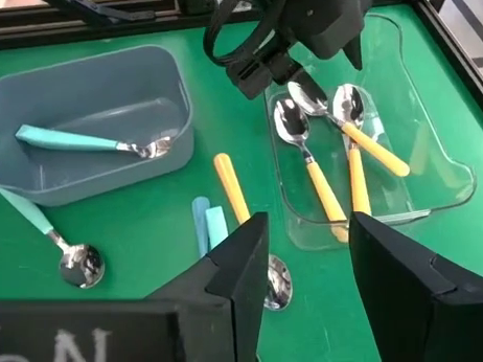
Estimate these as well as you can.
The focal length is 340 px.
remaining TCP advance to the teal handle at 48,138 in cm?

About 28.1 centimeters

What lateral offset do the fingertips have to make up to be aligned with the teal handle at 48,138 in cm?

28.2 centimeters to the left

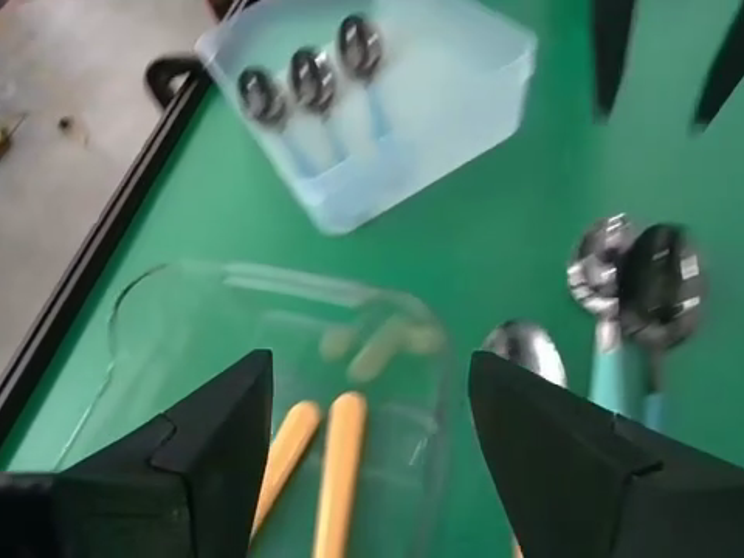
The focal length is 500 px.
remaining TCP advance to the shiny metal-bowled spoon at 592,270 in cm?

About 16.8 centimeters

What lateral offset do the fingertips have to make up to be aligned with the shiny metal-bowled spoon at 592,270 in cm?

13.7 centimeters to the right

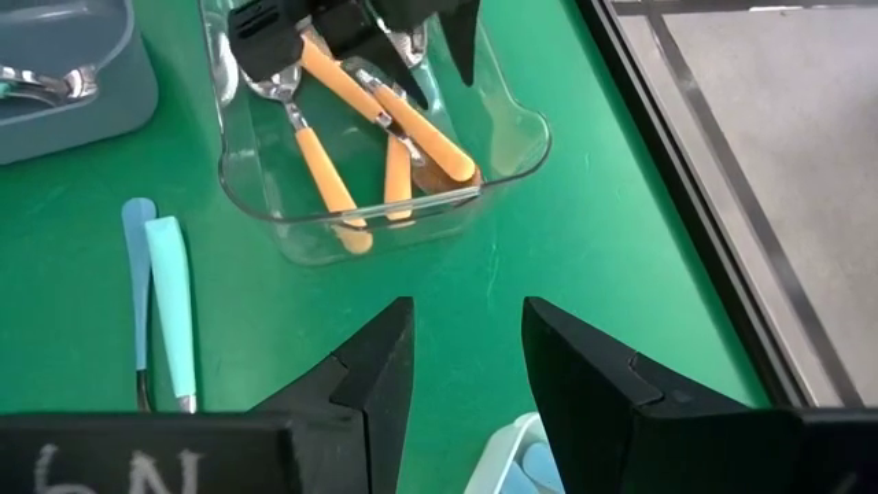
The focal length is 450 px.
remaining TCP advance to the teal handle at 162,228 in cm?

About 16.5 centimeters

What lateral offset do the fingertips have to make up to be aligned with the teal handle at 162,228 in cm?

18.0 centimeters to the left

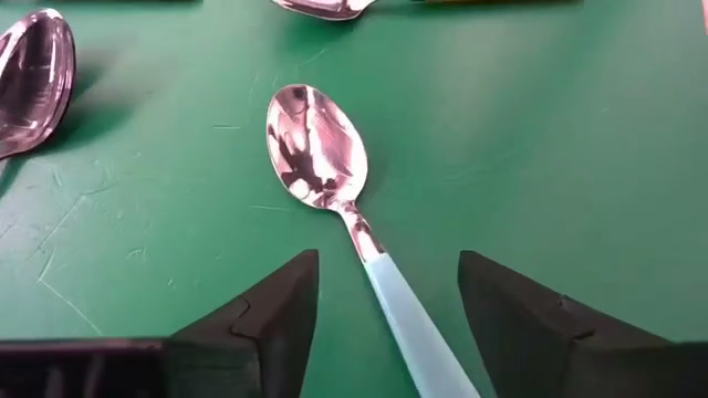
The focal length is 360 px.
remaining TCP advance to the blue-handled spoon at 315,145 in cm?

About 4.6 centimeters

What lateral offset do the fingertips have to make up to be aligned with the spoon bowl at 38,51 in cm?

15.5 centimeters to the left

